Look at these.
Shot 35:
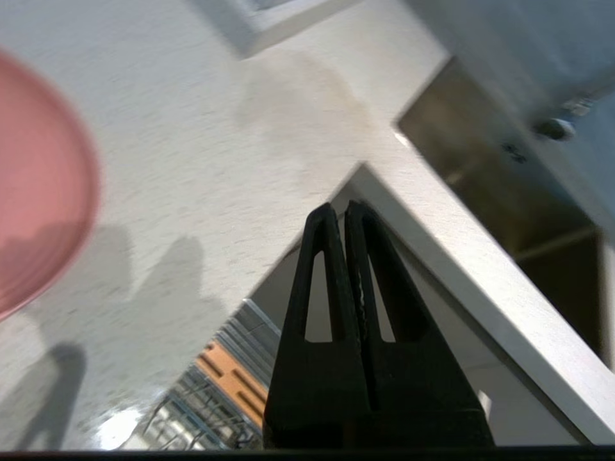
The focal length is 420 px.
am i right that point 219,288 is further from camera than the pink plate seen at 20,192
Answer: yep
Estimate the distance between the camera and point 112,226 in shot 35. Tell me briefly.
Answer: 271 millimetres.
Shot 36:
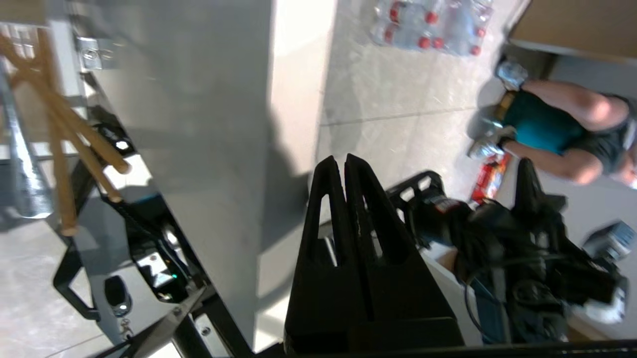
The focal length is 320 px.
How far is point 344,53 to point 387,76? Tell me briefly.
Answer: ~230 millimetres
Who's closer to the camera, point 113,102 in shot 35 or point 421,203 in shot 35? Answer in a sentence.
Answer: Point 113,102 in shot 35 is closer.
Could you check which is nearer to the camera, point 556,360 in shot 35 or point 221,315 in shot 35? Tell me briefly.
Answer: Point 221,315 in shot 35, it seems.
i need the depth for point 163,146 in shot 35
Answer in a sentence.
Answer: It's about 324 millimetres away.
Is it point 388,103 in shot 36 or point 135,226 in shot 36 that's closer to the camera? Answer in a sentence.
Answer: Point 135,226 in shot 36 is nearer the lens.
